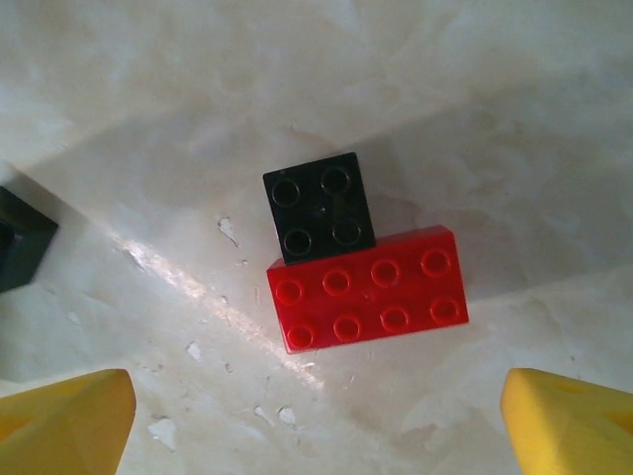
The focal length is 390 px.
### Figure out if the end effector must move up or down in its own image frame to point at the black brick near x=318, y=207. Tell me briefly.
Go up to aim at the black brick near x=318, y=207.

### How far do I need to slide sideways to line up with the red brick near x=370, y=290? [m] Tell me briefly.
Roughly 0.017m to the right for the red brick near x=370, y=290.

